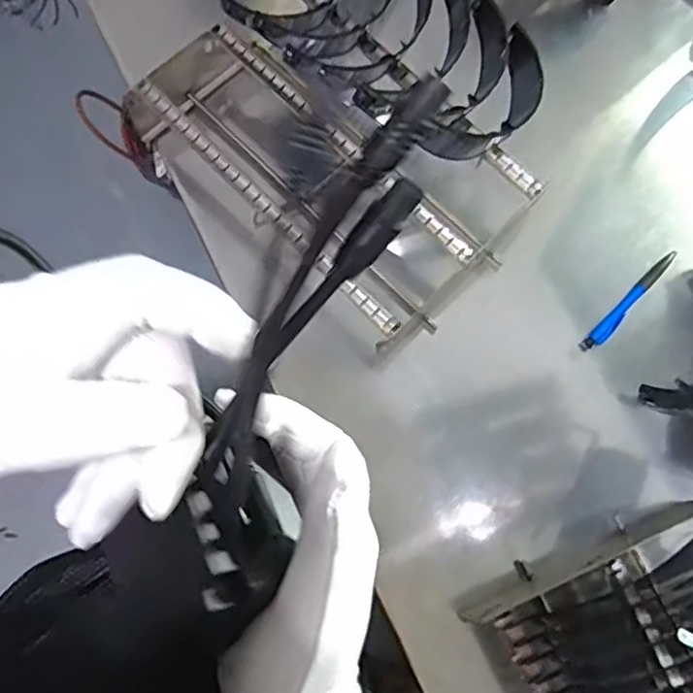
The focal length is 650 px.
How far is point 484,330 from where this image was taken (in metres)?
1.161

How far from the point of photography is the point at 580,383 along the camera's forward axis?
3.560ft

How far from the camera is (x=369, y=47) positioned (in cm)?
57.4

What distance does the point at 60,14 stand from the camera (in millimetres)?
1552

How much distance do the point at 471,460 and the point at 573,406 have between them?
0.669 ft

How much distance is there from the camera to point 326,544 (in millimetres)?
230

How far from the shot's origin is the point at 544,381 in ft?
3.649

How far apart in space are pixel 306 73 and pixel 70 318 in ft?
1.477

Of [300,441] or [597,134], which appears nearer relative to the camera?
[300,441]

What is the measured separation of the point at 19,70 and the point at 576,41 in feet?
4.369

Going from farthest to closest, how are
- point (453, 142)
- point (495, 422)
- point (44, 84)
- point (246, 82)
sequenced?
1. point (44, 84)
2. point (495, 422)
3. point (246, 82)
4. point (453, 142)

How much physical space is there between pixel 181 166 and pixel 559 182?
27.18 inches

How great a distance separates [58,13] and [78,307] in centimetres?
167.5

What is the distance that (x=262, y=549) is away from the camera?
249mm

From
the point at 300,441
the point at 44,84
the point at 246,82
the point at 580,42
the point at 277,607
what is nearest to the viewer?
the point at 277,607

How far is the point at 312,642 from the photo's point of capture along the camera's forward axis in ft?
0.758

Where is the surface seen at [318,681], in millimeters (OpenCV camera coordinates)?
(-10, 124, 240)

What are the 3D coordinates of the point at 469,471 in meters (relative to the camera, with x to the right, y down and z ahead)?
(0.221, 0.225, 1.170)

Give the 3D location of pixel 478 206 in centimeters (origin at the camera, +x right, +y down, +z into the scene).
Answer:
(14.7, -15.5, 71.8)

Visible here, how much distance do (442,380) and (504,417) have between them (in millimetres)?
129

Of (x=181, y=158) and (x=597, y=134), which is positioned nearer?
(x=181, y=158)

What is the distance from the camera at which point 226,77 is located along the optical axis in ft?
1.959

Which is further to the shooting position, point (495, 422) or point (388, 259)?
point (495, 422)
